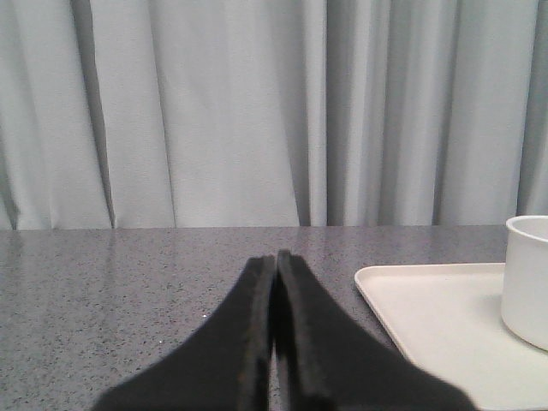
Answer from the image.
What's the depth to the spot at pixel (26, 340)? I need it in mm. 330
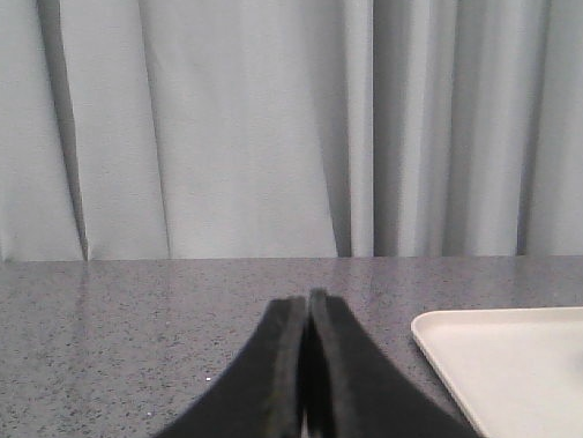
What's the depth to the spot at pixel (104, 356)? I need it in mm. 407
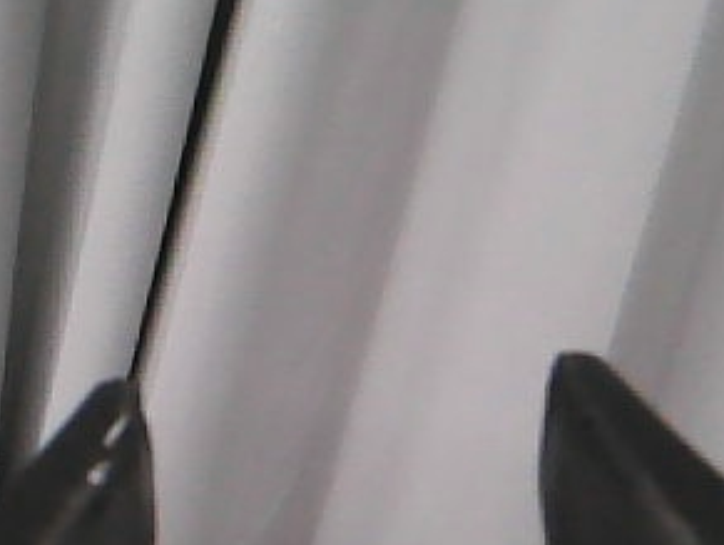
What's the depth to the spot at pixel (31, 411)? I need it in mm. 641
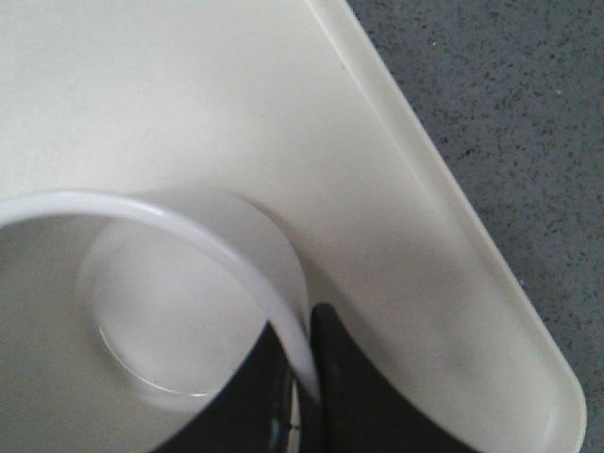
What's the depth to the spot at pixel (176, 69)? I need it in mm. 183
